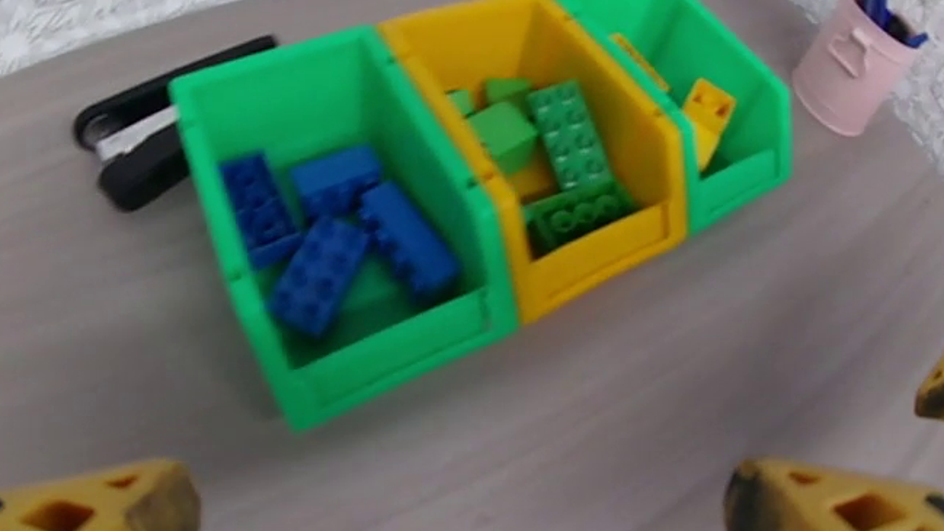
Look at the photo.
In this shot, which object is closer to the gripper's fingertips, the blue brick seen at column 306, row 298 or the green lego seen at column 501, row 127?
blue brick
To bring the blue brick seen at column 306, row 298 to the yellow container seen at column 512, row 34, is the motion to the right or to the left in the image?
right
Going by the photo, to move the blue brick seen at column 306, row 298 to where the green brick seen at column 560, row 114 is, would you go right or left?
right
